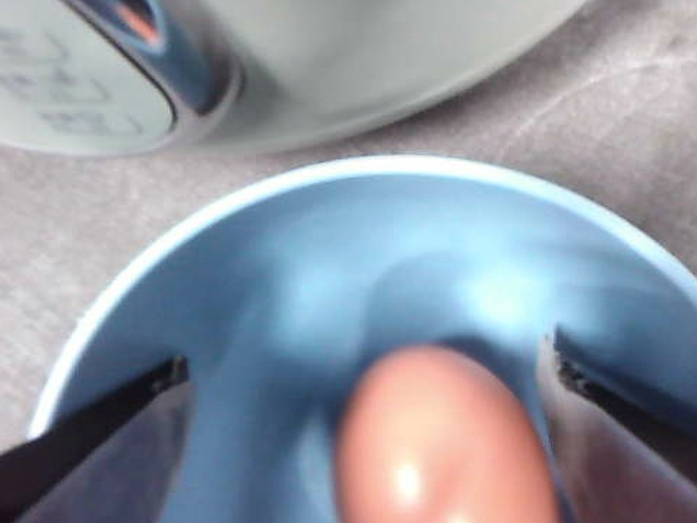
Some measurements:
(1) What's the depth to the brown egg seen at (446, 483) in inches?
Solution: 4.7 inches
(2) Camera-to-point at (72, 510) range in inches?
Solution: 3.5 inches
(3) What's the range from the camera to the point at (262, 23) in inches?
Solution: 3.8 inches
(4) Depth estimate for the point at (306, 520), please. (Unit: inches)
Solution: 5.9 inches
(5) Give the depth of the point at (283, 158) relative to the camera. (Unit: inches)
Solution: 7.0 inches
